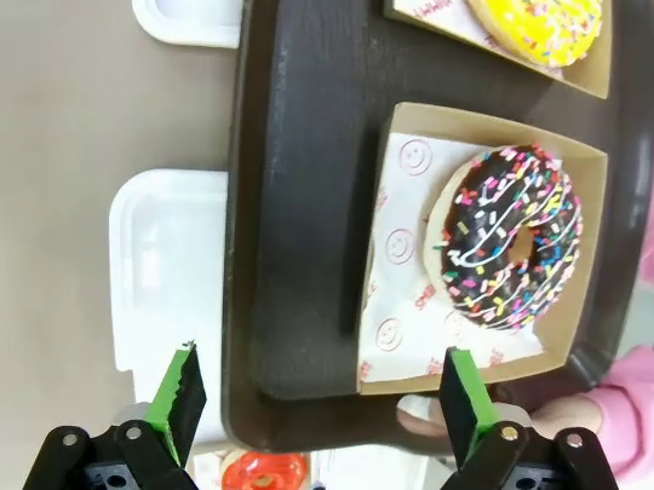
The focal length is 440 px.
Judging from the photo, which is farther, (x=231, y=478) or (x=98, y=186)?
(x=231, y=478)

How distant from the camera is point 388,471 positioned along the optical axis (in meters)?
0.499

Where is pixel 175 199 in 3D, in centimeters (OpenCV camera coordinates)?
(-12.7, -3.8, 34.9)

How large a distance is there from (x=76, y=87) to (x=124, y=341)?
22.7cm

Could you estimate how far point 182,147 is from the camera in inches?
14.10

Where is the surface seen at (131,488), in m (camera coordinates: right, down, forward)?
(-0.050, 0.063, 0.093)

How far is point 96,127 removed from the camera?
330 millimetres

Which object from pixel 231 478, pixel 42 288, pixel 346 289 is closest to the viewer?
pixel 346 289

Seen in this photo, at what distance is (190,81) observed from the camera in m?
0.348

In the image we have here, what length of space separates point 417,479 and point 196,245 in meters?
0.411

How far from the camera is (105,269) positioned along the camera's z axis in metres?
0.358

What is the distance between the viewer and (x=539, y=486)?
9.3cm

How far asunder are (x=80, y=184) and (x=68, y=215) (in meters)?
0.030

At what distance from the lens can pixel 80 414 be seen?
1.233ft

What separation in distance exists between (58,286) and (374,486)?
44.0 cm

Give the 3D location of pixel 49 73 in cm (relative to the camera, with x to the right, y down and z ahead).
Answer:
(-24.0, -14.8, 30.4)

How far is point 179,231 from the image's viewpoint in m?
0.364

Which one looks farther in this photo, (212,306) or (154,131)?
(212,306)

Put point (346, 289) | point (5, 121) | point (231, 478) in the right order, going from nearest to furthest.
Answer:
point (346, 289), point (5, 121), point (231, 478)

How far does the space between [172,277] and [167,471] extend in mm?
305

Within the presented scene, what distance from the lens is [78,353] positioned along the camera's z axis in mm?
364

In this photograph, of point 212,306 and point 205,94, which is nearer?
point 205,94

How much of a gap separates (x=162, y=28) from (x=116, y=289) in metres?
0.221
